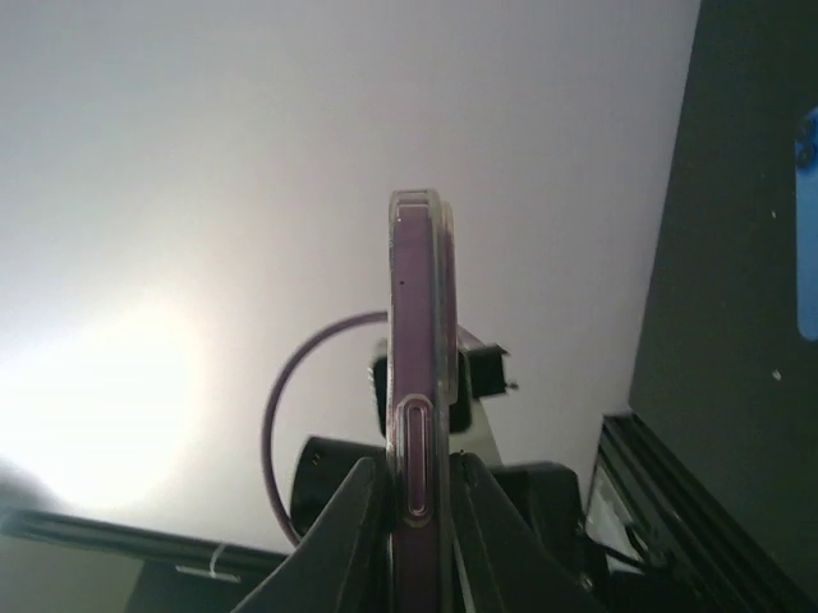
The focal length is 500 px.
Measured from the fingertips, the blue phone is 32.7 cm away.
